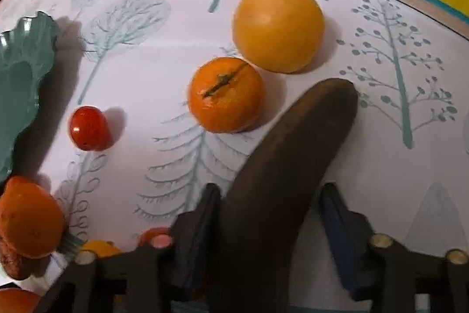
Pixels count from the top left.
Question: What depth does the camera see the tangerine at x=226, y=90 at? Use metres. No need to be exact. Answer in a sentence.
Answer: The distance from the camera to the tangerine at x=226, y=90 is 0.12 metres.

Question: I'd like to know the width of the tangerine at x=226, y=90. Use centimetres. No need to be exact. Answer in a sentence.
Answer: To grasp the tangerine at x=226, y=90, the gripper must open about 4 centimetres.

